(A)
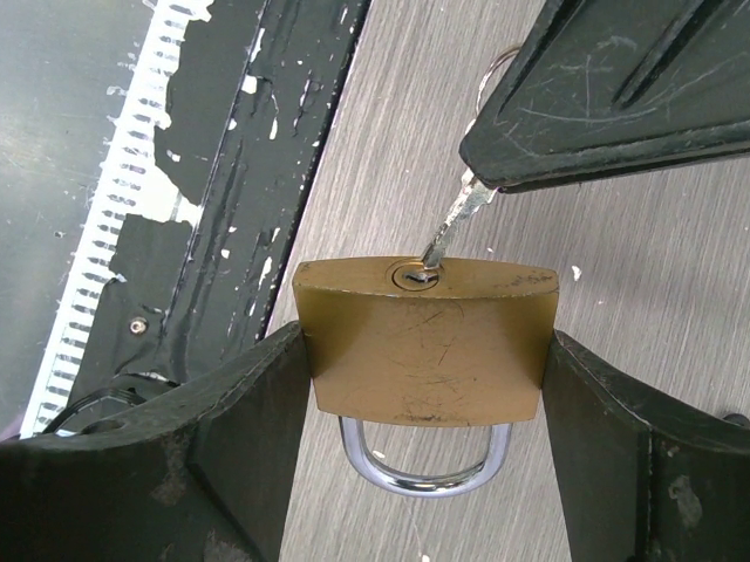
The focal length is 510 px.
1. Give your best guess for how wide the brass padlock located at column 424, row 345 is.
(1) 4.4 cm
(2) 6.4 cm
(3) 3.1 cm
2
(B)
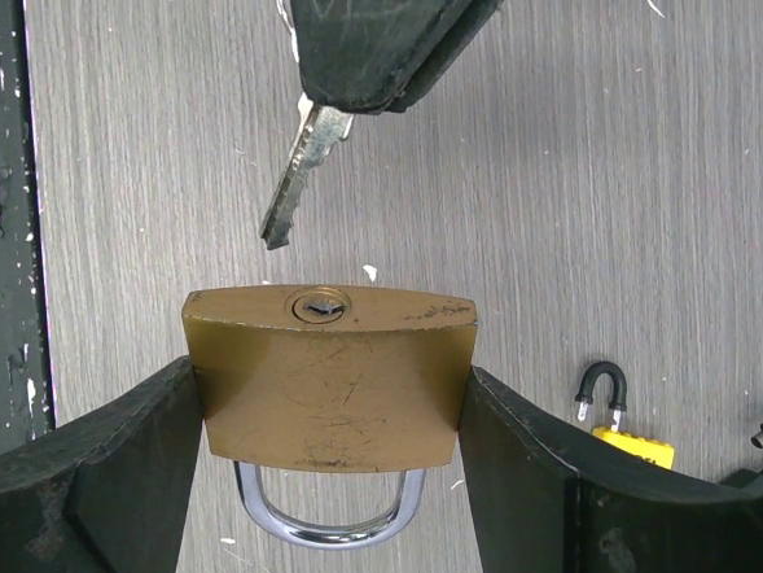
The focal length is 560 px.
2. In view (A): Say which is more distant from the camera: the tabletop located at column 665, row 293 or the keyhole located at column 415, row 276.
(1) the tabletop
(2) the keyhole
1
